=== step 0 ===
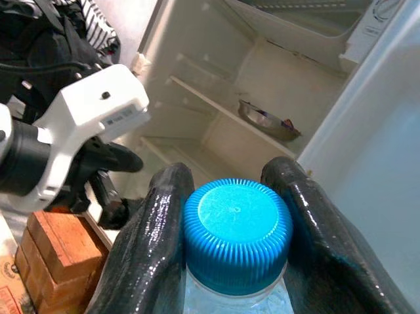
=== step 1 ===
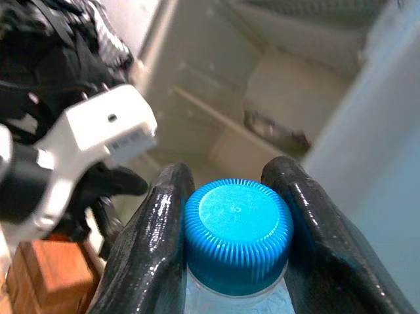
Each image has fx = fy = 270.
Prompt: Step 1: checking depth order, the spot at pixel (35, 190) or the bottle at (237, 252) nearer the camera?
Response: the bottle at (237, 252)

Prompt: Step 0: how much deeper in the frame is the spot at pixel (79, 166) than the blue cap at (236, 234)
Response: about 4.8 inches

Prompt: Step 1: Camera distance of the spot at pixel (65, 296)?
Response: about 23.0 inches

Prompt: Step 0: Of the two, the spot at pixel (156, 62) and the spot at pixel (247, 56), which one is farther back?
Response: the spot at pixel (247, 56)

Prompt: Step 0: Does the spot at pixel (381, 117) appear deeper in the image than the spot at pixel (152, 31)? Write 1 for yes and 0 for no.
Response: 0

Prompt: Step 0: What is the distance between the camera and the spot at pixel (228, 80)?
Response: about 32.0 inches

